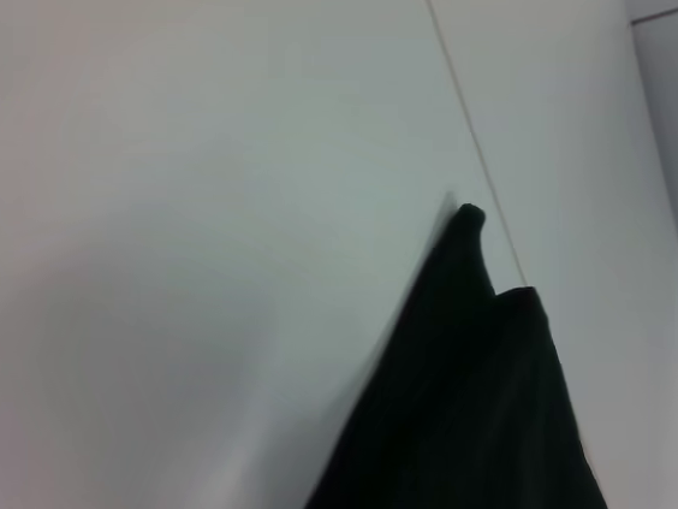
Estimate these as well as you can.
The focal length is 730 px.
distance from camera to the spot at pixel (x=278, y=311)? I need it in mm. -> about 195 mm
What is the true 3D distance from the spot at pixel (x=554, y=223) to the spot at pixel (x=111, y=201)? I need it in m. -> about 0.350 m
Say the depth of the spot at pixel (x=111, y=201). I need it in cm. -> about 15.0 cm
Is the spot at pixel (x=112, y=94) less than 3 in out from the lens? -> no
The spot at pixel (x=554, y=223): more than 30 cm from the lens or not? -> yes
